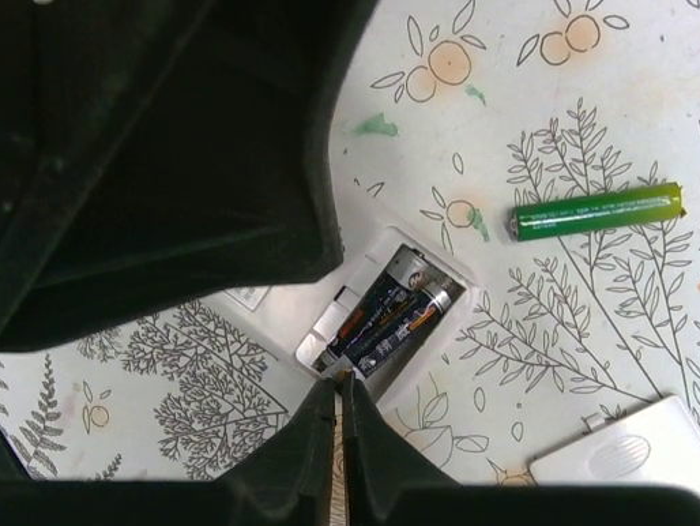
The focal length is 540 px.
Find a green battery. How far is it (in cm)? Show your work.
Location: (640, 206)
Opposite edges: (510, 225), (679, 200)
Size in pixels = √((679 − 510)² + (225 − 200)²) = 171 px
Actual size ≈ 4.4 cm
Distance = focal length × actual size / size in pixels = 540 × 4.4 / 171 = 13.9 cm
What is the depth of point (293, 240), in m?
0.108
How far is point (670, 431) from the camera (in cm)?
15.4
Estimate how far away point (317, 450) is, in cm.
9.4
